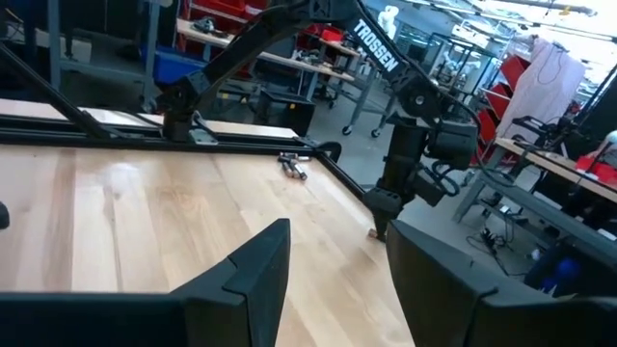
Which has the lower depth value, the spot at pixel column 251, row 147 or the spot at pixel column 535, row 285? The spot at pixel column 251, row 147.
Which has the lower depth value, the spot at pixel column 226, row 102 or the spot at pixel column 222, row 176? The spot at pixel column 222, row 176.
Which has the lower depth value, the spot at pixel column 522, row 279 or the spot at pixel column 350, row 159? The spot at pixel column 522, row 279.
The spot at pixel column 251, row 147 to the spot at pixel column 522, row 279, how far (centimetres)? 246cm.
